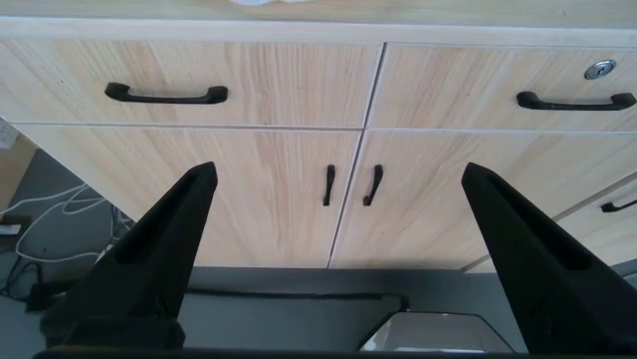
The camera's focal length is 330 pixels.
- less depth (the surface at (347, 64) vs the surface at (340, 193)): surface at (347, 64)
- which farther the surface at (342, 42) or the surface at (322, 271): surface at (322, 271)
- which nearer the surface at (80, 231) or the surface at (133, 94): surface at (133, 94)
- the surface at (108, 232) depth value (m): 1.09
